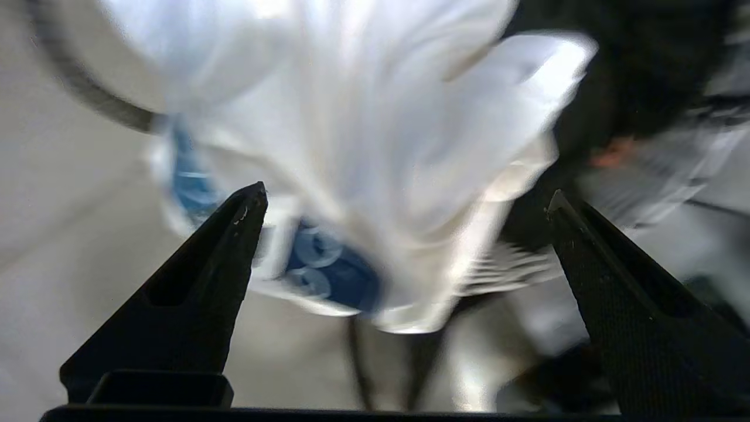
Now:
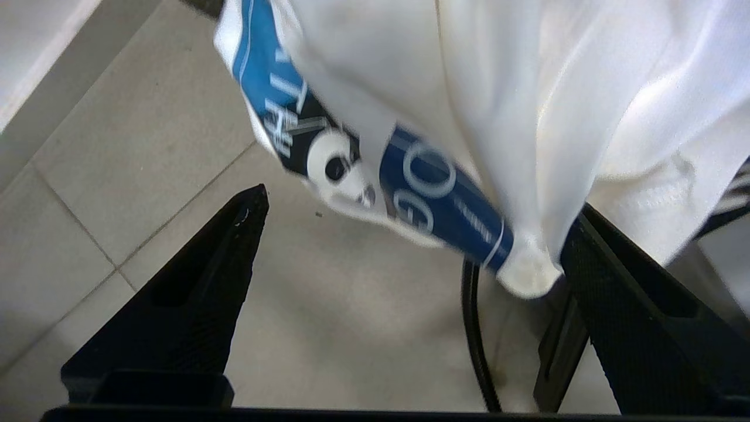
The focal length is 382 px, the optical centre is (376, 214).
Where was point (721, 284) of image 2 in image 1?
[521, 318]
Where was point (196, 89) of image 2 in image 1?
[66, 112]
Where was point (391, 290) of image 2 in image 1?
[278, 317]
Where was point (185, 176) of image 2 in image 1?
[48, 204]
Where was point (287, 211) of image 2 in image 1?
[172, 243]
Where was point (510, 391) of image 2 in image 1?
[383, 399]
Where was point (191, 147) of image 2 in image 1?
[58, 173]
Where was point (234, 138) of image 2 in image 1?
[113, 167]
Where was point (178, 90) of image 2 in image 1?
[41, 110]
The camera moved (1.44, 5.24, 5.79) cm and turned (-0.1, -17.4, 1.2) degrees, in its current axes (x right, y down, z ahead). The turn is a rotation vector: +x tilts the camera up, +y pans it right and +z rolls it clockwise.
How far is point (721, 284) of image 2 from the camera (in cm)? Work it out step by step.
In image 1: (521, 318)
Lens distortion: small
Corrected for the turn = (521, 318) rotated by (0.1, 17.4, -1.2) degrees = (679, 332)
Parallax in y = 332 - 284 = 48 px
Pixels from centre = 332 - 214 = 118 px
Depth = (focal length * move down - pixels from centre * move ahead) / parallax = (382 * 5.24 - 118 * 5.79) / 48 = (2001.68 - 683.22) / 48 = 1318.46 / 48 = 27.5 cm
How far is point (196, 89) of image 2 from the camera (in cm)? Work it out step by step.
In image 1: (66, 112)
Lens distortion: small
Corrected for the turn = (66, 112) rotated by (0.1, 17.4, -1.2) degrees = (223, 133)
Parallax in y = 133 - 89 = 44 px
Pixels from centre = 133 - 214 = -81 px
Depth = (focal length * move down - pixels from centre * move ahead) / parallax = (382 * 5.24 - (-81) * 5.79) / 44 = (2001.68 - (-468.99)) / 44 = 2470.67 / 44 = 56.2 cm
